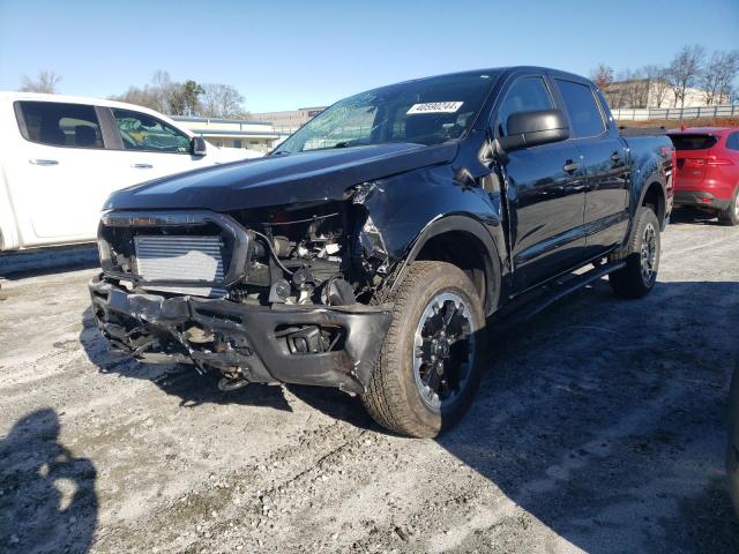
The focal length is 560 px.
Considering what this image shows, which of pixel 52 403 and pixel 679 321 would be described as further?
pixel 679 321

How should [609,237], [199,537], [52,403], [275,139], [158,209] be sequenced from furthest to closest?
[275,139] > [609,237] > [52,403] > [158,209] > [199,537]

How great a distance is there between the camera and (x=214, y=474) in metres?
2.66

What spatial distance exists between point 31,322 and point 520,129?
458 centimetres

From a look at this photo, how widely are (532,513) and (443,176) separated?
164cm

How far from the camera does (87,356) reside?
422 cm

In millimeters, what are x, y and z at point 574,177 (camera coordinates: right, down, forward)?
(1456, -710, 3965)

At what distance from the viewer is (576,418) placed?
122 inches

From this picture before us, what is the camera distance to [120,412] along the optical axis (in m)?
3.31

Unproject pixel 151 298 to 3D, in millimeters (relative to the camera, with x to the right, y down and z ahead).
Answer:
(-1031, 101, 2643)

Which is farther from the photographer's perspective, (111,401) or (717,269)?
(717,269)

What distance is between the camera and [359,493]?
2502 mm

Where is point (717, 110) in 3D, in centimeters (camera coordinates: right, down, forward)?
(3229, -1548, 5175)

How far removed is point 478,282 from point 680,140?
339 inches

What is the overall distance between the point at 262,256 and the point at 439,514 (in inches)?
52.4

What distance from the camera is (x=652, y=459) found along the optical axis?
267cm

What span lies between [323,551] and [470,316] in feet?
4.69

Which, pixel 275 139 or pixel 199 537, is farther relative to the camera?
pixel 275 139

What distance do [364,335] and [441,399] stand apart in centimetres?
81

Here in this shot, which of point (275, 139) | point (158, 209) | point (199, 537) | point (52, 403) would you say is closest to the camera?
point (199, 537)

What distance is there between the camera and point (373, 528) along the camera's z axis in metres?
2.27

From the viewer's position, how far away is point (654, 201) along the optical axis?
5.73 m

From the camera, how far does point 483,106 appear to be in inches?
134
